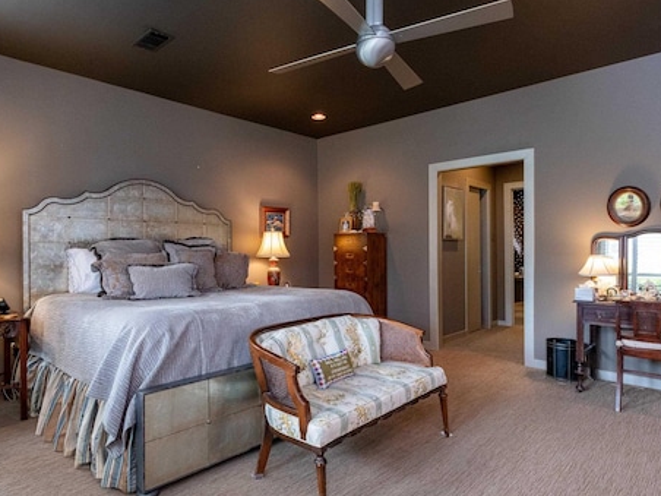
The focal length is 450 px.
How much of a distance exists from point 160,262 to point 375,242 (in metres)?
2.73

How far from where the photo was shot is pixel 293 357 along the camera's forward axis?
2.55m

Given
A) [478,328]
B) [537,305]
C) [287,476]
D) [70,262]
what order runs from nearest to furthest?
[287,476] → [70,262] → [537,305] → [478,328]

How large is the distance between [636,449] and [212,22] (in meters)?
3.91

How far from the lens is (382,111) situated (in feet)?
17.5

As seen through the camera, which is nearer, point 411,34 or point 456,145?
point 411,34

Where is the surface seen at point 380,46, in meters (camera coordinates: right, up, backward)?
(0.27, 1.10, -2.48)

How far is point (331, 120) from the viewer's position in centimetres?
560

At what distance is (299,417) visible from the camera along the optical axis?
207cm

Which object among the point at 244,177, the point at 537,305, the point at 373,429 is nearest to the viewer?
the point at 373,429

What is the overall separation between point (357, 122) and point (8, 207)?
390 centimetres

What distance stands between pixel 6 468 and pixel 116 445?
825mm

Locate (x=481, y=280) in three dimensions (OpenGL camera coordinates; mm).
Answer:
(2319, -501, -6989)

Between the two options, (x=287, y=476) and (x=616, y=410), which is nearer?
(x=287, y=476)

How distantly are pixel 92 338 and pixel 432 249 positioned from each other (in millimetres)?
3953

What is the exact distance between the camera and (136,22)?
3134mm

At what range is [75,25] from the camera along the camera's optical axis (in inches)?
124

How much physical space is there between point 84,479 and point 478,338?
504 centimetres

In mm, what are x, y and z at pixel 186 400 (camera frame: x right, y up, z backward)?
(-755, -795, -2272)

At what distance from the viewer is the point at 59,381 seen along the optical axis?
109 inches

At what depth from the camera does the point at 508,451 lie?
272cm

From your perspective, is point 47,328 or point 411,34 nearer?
point 411,34

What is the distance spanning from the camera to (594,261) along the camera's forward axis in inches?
160
